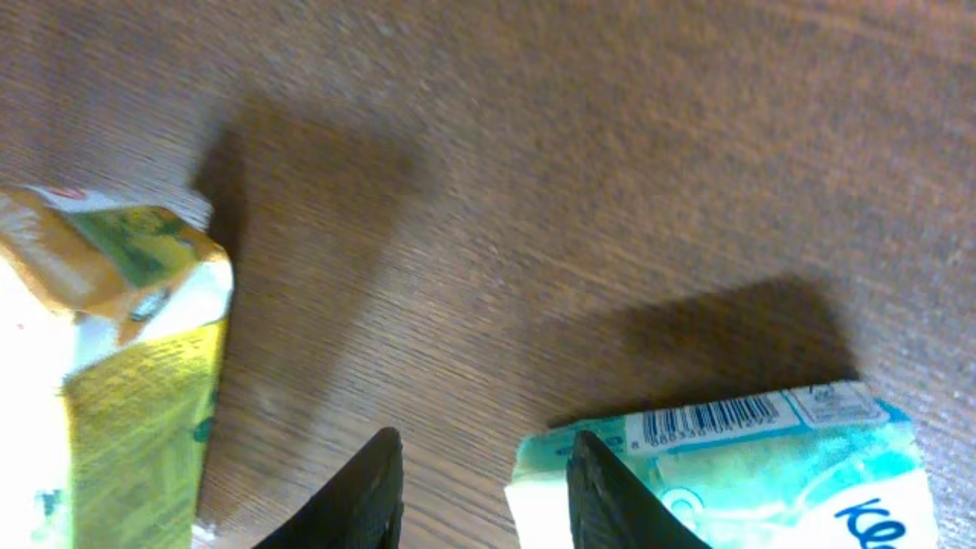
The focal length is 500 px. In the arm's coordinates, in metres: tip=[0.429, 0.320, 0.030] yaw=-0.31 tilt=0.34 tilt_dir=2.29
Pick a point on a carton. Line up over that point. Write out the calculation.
Carton: pixel (116, 279)
Spot straight below the gripper: (524, 374)
Offset right in the image ≈ -0.077 m
Offset up in the image ≈ 0.031 m
Image right, in the arm's axes = (cos(yaw), sin(yaw)) = (cos(-0.31), sin(-0.31)) = (0.952, -0.305)
Image up, in the arm's axes = (-sin(yaw), cos(yaw)) = (0.305, 0.952)
Move = offset right * image right + offset up * image up = -0.077 * (0.952, -0.305) + 0.031 * (0.305, 0.952) = (-0.064, 0.053) m
Target = tip + move = (0.429, 0.320) + (-0.064, 0.053) = (0.365, 0.373) m
Length of the move = sqrt((-0.064)^2 + 0.053^2) = 0.083 m
Lined up before moving (within 0.02 m)? 0.083 >= 0.02, so no
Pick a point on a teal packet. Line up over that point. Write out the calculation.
Teal packet: pixel (781, 467)
Spot straight below the gripper: (524, 374)
Offset right in the image ≈ 0.054 m
Offset up in the image ≈ -0.001 m
Image right, in the arm's axes = (cos(yaw), sin(yaw)) = (cos(-0.31), sin(-0.31)) = (0.952, -0.305)
Image up, in the arm's axes = (-sin(yaw), cos(yaw)) = (0.305, 0.952)
Move = offset right * image right + offset up * image up = 0.054 * (0.952, -0.305) + (-0.001) * (0.305, 0.952) = (0.051, -0.017) m
Target = tip + move = (0.429, 0.320) + (0.051, -0.017) = (0.480, 0.303) m
Length of the move = sqrt(0.051^2 + (-0.017)^2) = 0.054 m
Lined up before moving (within 0.02 m)? 0.054 >= 0.02, so no
